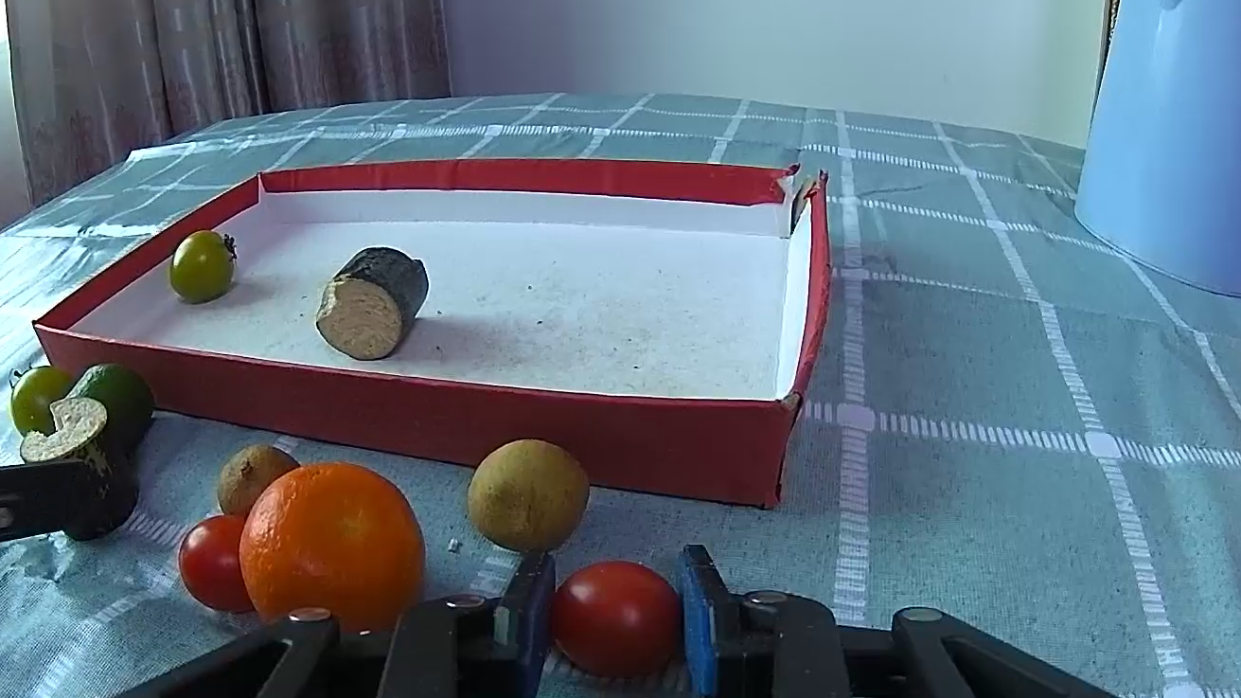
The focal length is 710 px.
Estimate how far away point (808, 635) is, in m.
0.09
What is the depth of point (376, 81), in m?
1.26
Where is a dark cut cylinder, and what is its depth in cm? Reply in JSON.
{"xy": [372, 299], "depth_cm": 24.5}
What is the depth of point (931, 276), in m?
0.31
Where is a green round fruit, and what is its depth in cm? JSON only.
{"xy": [203, 261], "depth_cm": 30.2}
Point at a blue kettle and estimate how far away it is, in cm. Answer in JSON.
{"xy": [1192, 129], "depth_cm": 28.3}
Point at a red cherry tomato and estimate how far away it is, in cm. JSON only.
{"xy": [613, 617], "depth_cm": 12.0}
